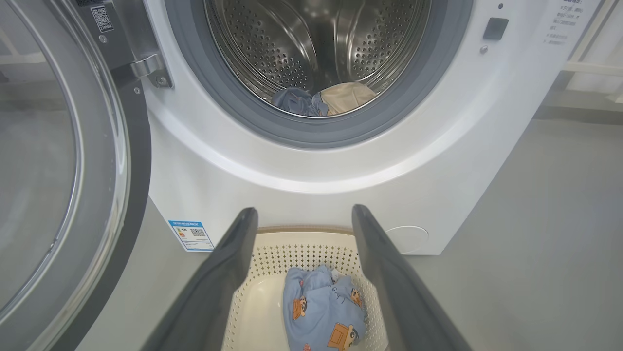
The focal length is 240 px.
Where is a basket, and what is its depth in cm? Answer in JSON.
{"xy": [303, 249], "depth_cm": 47.7}
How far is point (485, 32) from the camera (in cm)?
26.2
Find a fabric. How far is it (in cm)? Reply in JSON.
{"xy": [323, 303], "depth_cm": 40.5}
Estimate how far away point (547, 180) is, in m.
0.737
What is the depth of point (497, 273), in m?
0.510
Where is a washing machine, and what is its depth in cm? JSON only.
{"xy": [122, 84], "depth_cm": 24.3}
